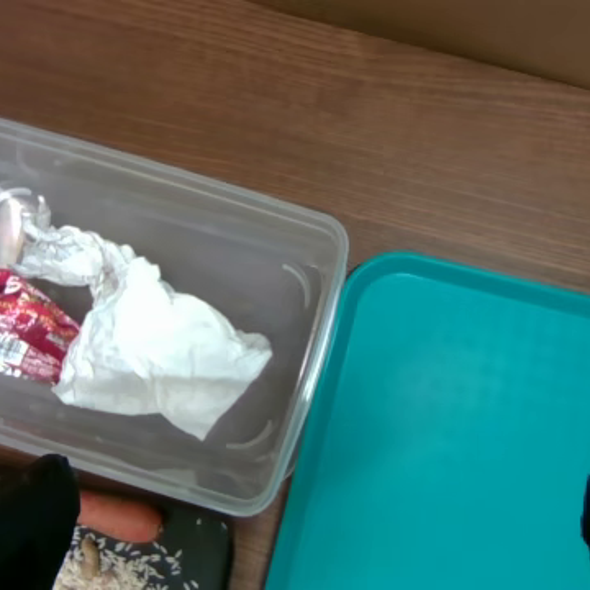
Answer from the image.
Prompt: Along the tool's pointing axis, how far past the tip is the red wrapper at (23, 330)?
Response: 10.2 in.

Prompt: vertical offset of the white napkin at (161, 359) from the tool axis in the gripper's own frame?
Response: 5.3 in down.

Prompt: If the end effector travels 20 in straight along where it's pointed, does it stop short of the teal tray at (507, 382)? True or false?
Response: False.

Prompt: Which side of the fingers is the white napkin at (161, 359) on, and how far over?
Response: 4.8 in to the left.

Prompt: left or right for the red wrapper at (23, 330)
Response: Left.

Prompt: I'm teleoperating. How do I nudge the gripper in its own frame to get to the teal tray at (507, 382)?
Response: 5.3 in to the right / 6.7 in down / 10.7 in forward.

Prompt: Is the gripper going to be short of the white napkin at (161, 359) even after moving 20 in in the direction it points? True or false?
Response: False.

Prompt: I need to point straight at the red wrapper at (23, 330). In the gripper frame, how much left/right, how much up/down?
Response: 8.7 in to the left / 4.6 in down.

